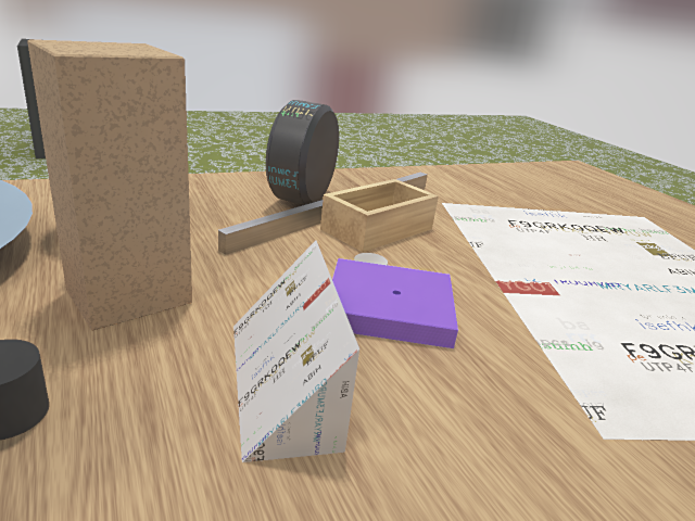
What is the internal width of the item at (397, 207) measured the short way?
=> 37 millimeters
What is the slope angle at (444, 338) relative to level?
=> 90 deg
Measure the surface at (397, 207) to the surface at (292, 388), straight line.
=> 215 millimeters
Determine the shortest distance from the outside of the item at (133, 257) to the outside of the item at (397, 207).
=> 131 millimeters
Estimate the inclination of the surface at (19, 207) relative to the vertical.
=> 67 deg
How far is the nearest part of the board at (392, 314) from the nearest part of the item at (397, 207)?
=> 41 millimeters
